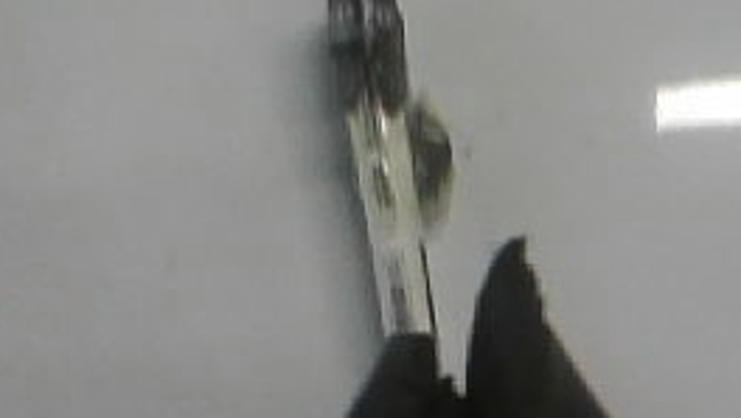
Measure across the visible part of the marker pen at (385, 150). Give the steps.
True size ≈ 3.0 cm
Endpoints: (345, 159), (447, 137)
Size in the image = sqrt((447 - 345)^2 + (159 - 137)^2) = 104 px
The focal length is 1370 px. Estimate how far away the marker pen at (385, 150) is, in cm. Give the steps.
Depth = focal length * true size / size in the image = 1370 * 3.0 / 104 = 39.5 cm
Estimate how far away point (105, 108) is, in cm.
41.0
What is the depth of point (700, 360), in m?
0.395
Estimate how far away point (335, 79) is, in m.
0.405
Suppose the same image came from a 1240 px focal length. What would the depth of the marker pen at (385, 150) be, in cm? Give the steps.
Depth = focal length * true size / size in the image = 1240 * 3.0 / 104 = 35.8 cm
